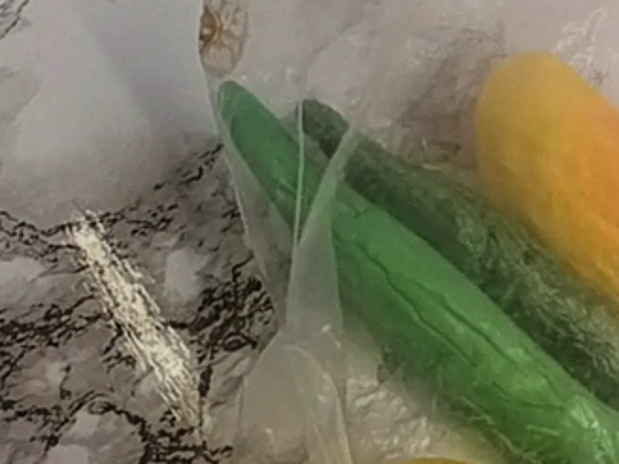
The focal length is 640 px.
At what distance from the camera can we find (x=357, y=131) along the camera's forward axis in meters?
0.193

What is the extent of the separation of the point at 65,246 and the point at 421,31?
142mm

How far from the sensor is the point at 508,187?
16.7 centimetres

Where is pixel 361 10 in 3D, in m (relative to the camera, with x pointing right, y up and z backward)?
(0.018, 0.079, -0.217)

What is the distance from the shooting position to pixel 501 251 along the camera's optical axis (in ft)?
0.510

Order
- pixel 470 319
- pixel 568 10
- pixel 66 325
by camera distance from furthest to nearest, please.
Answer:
pixel 568 10, pixel 66 325, pixel 470 319

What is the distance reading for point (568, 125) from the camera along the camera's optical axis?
0.169 meters

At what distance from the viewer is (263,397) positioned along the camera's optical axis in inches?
6.52

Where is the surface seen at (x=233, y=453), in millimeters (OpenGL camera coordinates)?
(-20, -58, -159)

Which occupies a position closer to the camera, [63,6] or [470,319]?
[470,319]

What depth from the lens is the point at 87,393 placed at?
0.500ft

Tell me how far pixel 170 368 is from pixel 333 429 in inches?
1.77

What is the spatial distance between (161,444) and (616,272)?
0.419 ft

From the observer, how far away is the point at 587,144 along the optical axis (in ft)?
0.544

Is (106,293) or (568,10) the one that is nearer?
(106,293)

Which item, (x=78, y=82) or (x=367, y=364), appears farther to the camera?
(x=78, y=82)

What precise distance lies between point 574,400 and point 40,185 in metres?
0.147

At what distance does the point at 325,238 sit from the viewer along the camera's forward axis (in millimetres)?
146

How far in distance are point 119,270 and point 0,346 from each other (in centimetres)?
3.8

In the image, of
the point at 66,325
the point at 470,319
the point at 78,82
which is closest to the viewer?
the point at 470,319

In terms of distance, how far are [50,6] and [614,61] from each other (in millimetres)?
225

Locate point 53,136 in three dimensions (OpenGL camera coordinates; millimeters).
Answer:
(-73, 27, -170)

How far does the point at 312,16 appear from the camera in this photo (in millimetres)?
210
